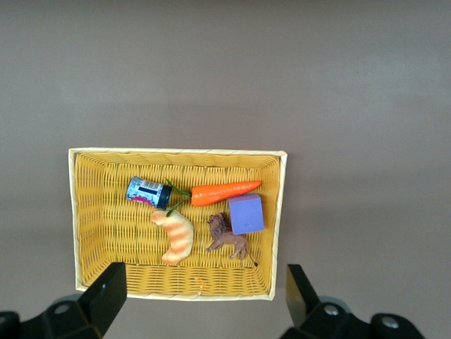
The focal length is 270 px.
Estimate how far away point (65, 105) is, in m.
0.532
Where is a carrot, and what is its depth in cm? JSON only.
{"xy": [222, 192], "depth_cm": 53.0}
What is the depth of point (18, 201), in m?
0.560
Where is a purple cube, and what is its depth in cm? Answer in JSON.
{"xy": [246, 213], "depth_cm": 50.5}
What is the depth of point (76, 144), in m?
0.543
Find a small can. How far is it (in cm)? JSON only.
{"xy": [147, 192], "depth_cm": 51.0}
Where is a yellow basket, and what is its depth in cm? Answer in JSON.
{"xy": [177, 152], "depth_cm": 47.7}
